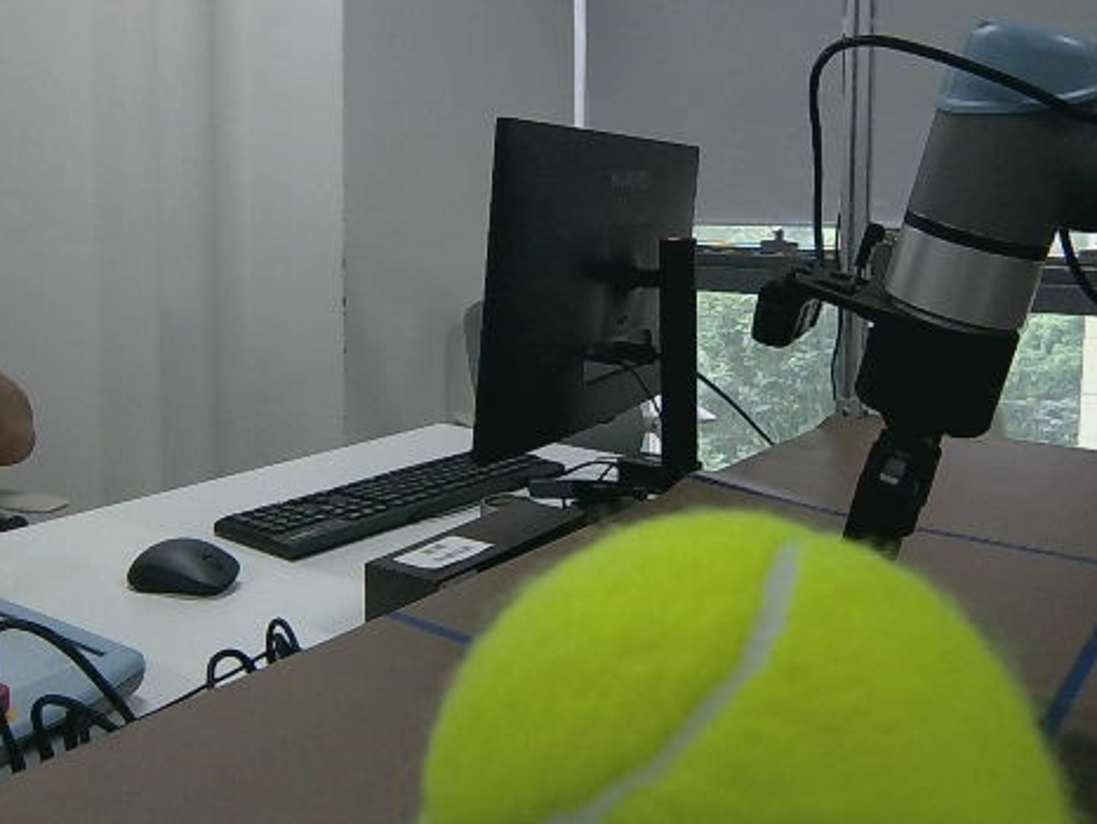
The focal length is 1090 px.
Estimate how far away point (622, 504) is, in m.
1.20
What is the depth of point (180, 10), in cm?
235.6
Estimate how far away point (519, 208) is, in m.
0.99
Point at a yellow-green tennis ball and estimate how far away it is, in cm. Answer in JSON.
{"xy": [719, 676], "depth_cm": 9.2}
